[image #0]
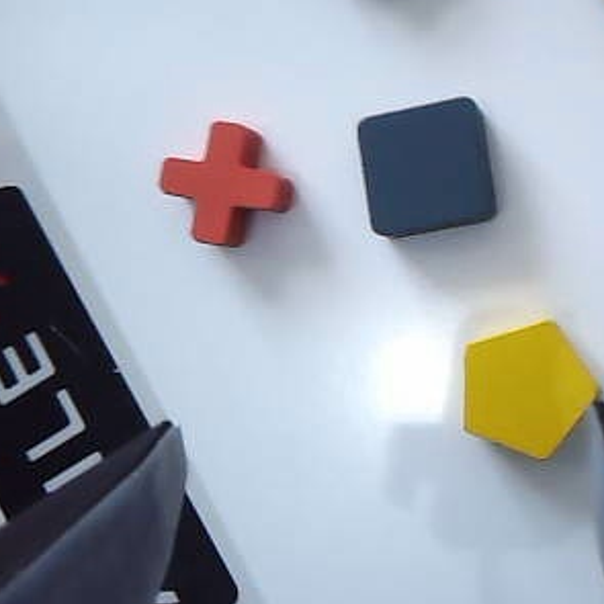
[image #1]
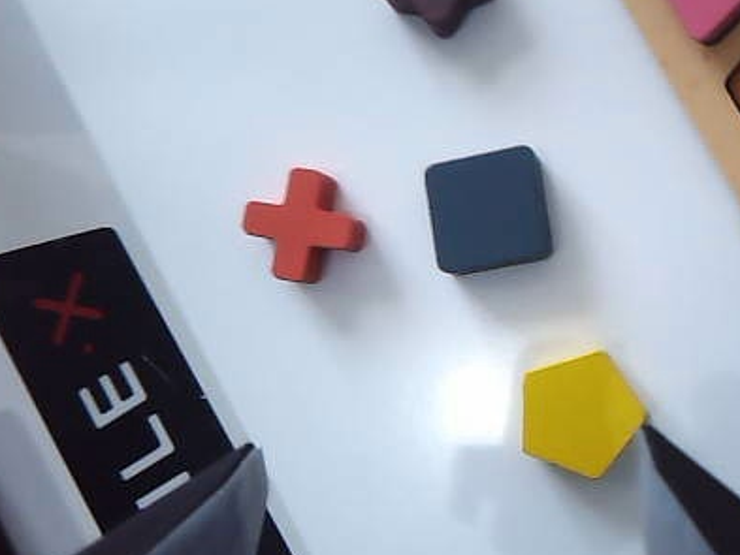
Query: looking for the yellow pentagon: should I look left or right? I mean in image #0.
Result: right
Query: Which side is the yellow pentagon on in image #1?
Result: right
